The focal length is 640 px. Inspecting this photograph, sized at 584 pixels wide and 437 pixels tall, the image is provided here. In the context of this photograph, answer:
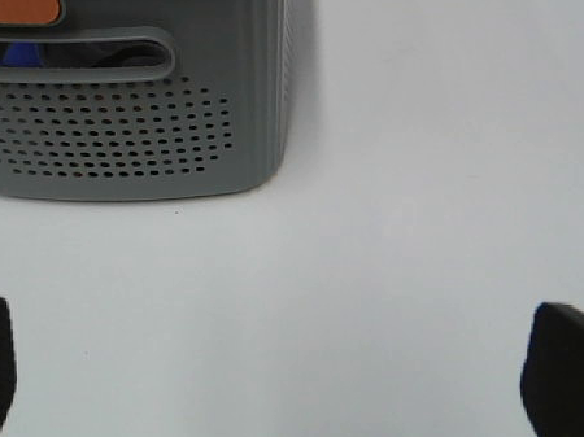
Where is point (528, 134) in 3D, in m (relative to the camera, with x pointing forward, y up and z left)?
(0.492, 0.065, -0.180)

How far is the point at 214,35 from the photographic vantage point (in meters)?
0.337

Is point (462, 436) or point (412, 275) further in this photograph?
point (412, 275)

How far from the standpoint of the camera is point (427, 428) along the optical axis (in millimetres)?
364

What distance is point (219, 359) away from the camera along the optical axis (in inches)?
15.40

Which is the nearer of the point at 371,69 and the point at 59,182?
the point at 59,182

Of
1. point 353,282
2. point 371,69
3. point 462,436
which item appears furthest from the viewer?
point 371,69

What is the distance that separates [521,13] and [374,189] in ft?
0.820

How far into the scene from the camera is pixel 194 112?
1.267 feet

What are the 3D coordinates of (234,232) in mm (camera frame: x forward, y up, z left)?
(446, -10, 40)

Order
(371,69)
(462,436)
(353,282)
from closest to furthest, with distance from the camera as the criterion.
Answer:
(462,436)
(353,282)
(371,69)

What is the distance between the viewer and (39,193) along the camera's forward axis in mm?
456

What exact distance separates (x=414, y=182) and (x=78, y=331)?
250 millimetres

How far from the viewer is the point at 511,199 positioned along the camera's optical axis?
0.455 meters

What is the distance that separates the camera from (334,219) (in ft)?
1.474

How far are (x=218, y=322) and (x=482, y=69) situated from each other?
0.309 metres

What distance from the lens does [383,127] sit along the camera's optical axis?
1.643 feet

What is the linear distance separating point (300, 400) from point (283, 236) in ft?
0.374

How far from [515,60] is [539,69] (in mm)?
20

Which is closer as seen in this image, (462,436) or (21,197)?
(462,436)

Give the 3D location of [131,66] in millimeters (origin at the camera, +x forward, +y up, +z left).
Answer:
(365, 88, 93)

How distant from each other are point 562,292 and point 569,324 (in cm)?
32.6

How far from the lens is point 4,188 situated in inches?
18.01
